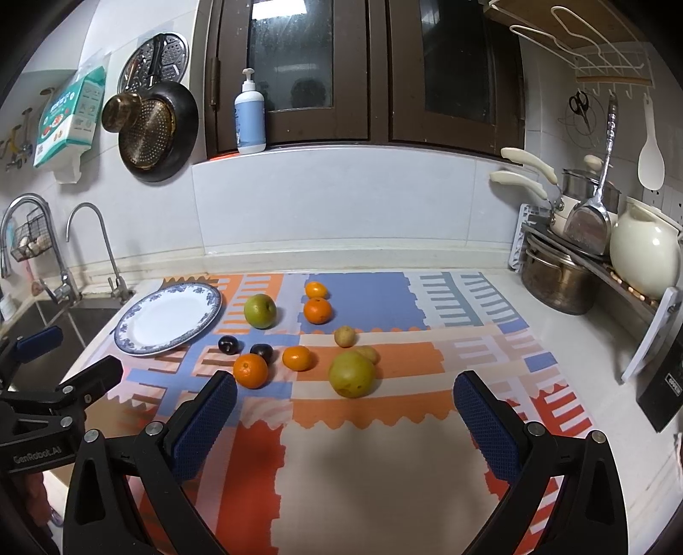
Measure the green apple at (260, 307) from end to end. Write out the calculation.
Real size ~ 5.0 cm
Endpoints: (260, 293), (260, 328)
Apparent size = 328 - 293 = 35 px
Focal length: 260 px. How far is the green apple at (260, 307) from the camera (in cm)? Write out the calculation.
Distance = focal length * real size / apparent size = 260 * 5.0 / 35 = 37.1 cm
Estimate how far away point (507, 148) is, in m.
0.378
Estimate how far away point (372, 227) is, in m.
0.519
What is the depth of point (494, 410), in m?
0.072
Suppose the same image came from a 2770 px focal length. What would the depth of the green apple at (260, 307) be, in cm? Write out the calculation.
Distance = focal length * real size / apparent size = 2770 * 5.0 / 35 = 395.7 cm
